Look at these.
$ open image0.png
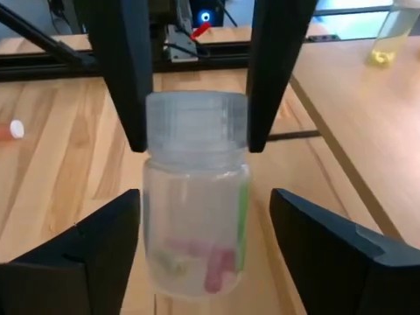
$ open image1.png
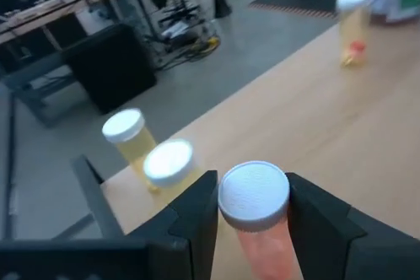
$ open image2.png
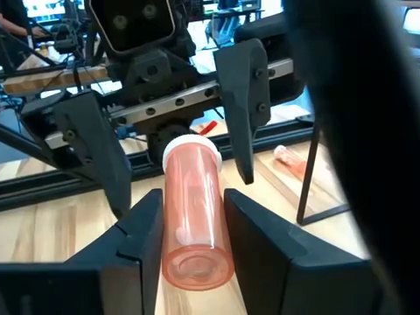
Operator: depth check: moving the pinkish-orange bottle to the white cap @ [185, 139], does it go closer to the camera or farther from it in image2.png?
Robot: Farther
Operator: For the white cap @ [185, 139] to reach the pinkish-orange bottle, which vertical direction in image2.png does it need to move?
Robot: Down
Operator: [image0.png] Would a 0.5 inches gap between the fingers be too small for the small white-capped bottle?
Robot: Yes
